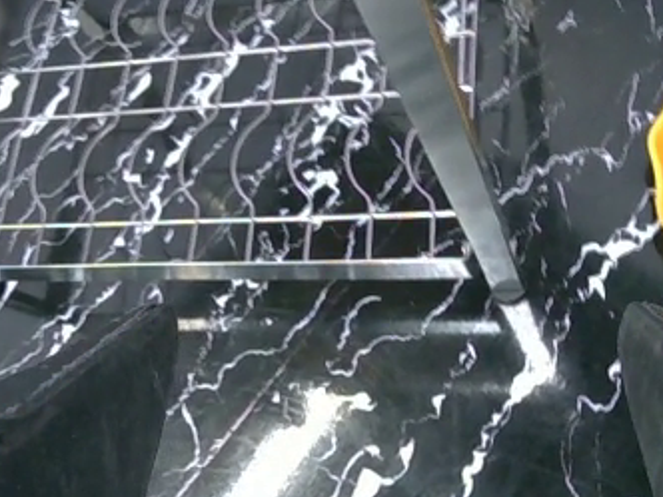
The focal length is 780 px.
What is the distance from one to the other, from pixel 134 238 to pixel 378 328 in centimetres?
19.5

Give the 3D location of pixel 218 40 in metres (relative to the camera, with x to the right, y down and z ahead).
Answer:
(-0.086, -0.160, 0.605)

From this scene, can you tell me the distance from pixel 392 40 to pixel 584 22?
1.059 ft

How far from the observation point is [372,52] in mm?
556

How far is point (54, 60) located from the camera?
0.654m

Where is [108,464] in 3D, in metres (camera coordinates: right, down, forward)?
(-0.033, 0.032, 0.121)

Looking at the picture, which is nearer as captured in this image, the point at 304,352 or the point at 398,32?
the point at 398,32

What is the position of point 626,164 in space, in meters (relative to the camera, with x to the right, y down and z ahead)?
(0.182, -0.052, 0.466)

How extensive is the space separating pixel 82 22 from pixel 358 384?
1.285ft

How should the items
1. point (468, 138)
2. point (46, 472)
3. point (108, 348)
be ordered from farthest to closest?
point (468, 138) → point (108, 348) → point (46, 472)

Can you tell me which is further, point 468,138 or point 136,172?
point 136,172

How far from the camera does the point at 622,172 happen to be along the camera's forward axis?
0.466 meters

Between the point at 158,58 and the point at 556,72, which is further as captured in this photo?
the point at 158,58

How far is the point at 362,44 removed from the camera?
0.560 m

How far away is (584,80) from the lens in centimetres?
49.5

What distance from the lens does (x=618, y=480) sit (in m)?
0.411

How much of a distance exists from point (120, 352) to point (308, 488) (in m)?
0.363

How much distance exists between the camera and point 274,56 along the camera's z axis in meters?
0.582

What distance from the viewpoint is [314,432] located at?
0.476 metres

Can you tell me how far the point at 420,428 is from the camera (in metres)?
0.455

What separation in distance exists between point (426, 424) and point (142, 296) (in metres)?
0.217

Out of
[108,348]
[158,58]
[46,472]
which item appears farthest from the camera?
[158,58]
